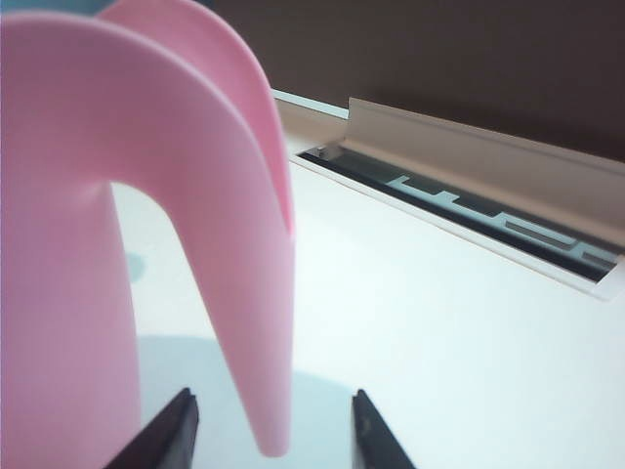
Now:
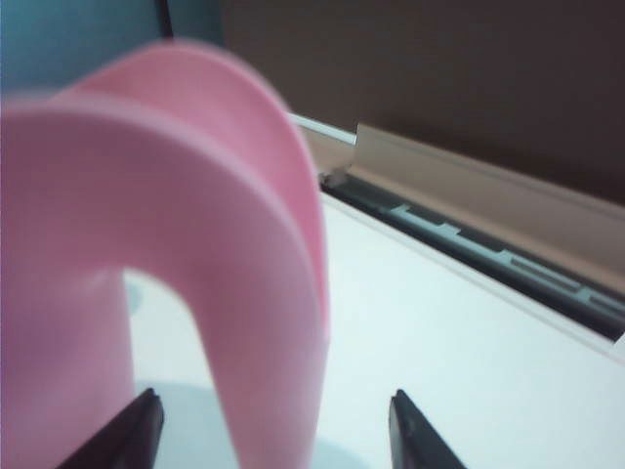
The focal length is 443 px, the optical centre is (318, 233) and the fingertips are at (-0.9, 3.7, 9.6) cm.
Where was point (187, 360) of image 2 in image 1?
[189, 315]
